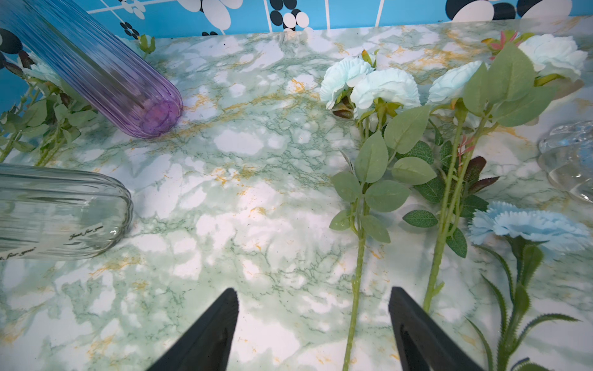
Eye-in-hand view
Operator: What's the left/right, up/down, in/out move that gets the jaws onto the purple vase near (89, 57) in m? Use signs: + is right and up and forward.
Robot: -0.271, 0.101, 0.226
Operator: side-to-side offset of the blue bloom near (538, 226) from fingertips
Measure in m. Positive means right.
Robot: 0.176
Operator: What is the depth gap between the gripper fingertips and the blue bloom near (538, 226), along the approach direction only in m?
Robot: 0.066
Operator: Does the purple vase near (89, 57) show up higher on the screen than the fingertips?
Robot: yes
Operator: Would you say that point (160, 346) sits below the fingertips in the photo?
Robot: yes
